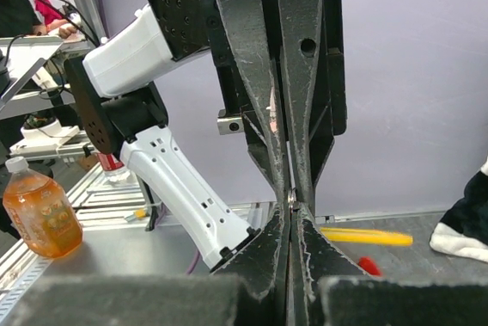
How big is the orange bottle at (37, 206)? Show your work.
Physical size ≈ 20.4 cm
Endpoints: (11, 158), (64, 255)
Size in pixels = √((64 - 11)² + (255 - 158)²) = 111 px
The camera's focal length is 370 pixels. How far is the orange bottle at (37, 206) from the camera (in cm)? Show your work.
Depth = focal length × physical size / size in pixels = 370 × 20.4 / 111 = 68.0 cm
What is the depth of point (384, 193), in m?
0.795
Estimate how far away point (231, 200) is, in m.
0.824
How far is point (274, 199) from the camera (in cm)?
82.0
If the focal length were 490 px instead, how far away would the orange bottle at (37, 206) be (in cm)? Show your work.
Depth = focal length × physical size / size in pixels = 490 × 20.4 / 111 = 90.1 cm
